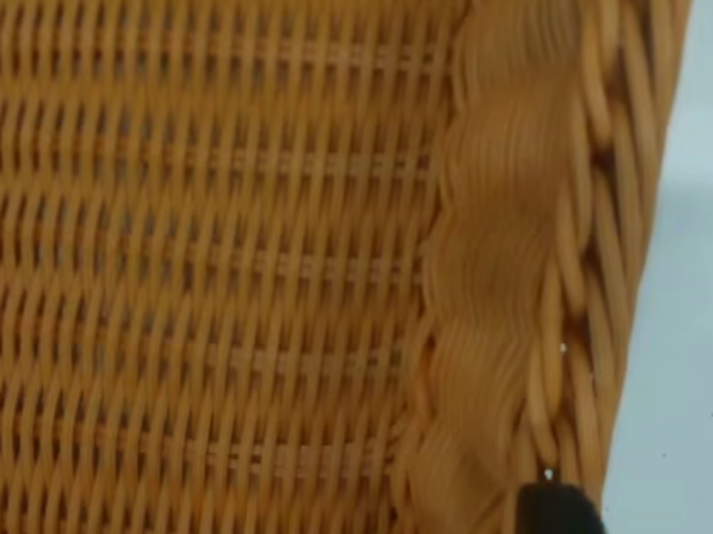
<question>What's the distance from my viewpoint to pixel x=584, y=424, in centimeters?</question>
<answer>15.1 centimeters.</answer>
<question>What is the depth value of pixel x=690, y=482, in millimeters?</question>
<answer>229 millimeters.</answer>
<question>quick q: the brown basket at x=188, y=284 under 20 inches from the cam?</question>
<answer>Yes.</answer>
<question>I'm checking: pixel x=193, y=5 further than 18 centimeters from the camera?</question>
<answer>Yes.</answer>
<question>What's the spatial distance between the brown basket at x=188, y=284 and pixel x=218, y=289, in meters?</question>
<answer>0.009 meters.</answer>
